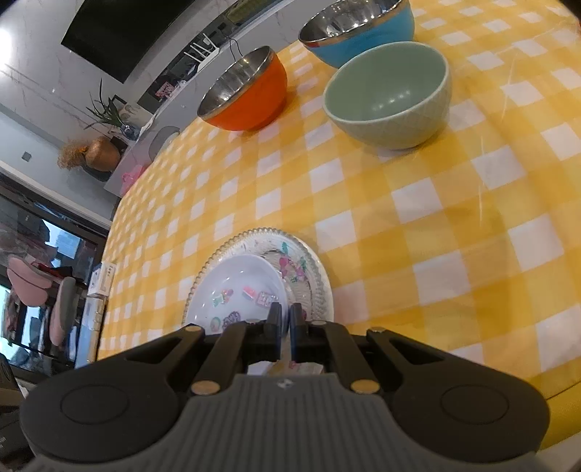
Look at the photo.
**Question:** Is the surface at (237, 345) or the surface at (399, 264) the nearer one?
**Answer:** The surface at (237, 345)

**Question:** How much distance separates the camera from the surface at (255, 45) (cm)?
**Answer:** 125.3 centimetres

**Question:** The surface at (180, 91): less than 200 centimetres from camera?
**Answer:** Yes

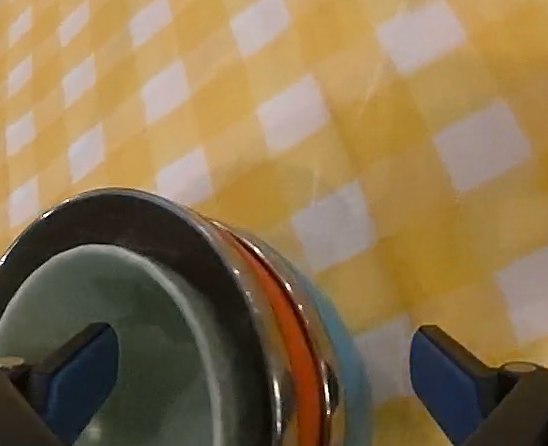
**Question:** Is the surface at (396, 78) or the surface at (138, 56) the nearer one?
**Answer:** The surface at (396, 78)

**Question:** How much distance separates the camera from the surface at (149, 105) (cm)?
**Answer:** 29.9 centimetres

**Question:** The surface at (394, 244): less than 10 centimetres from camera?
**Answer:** No

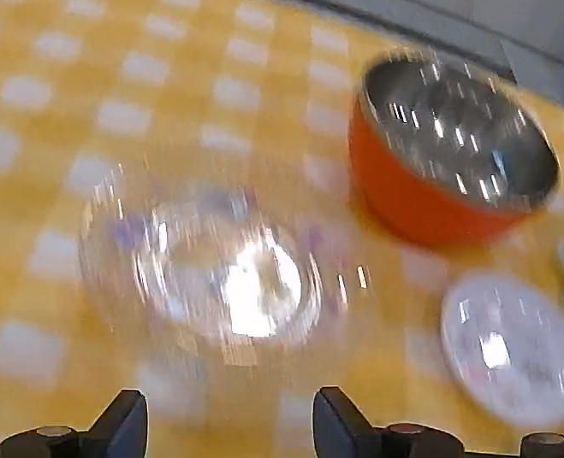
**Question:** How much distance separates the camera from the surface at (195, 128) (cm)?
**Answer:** 36.9 centimetres

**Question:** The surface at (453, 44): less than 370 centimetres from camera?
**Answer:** Yes

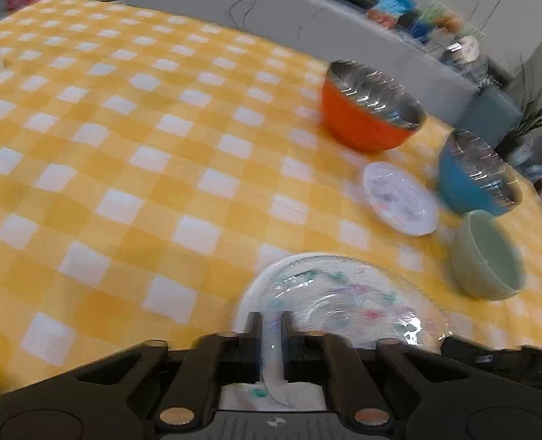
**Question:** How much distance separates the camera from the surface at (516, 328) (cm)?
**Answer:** 28.3 centimetres

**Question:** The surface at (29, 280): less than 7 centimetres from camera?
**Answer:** No

